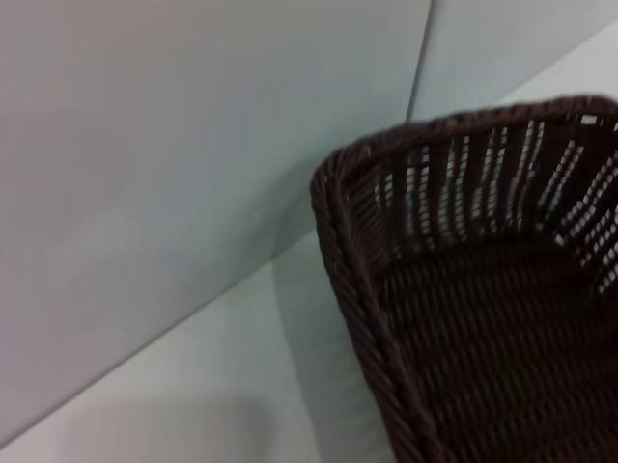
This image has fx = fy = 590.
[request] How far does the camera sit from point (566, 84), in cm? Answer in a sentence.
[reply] Looking through the camera, point (566, 84) is about 56.4 cm away.
